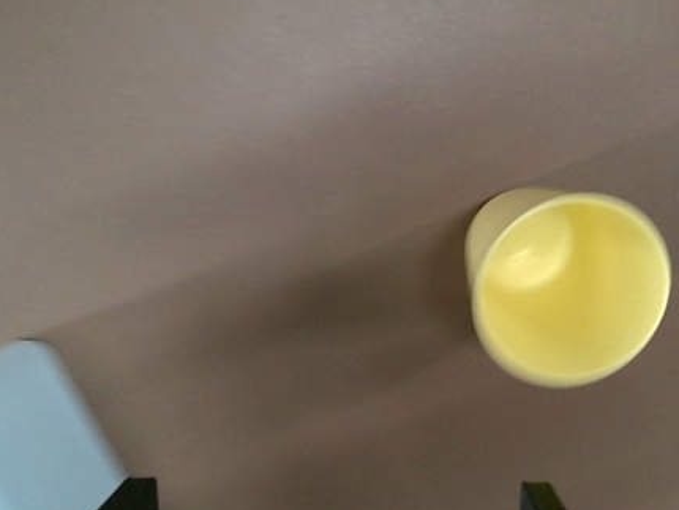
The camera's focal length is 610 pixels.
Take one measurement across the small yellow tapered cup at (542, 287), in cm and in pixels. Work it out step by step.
Actual size: about 8.1 cm
Edges: (471, 287), (668, 287)
Size in pixels = 668 - 471 = 197 px
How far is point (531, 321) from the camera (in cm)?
30.3
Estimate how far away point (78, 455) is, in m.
0.341
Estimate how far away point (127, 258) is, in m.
0.318
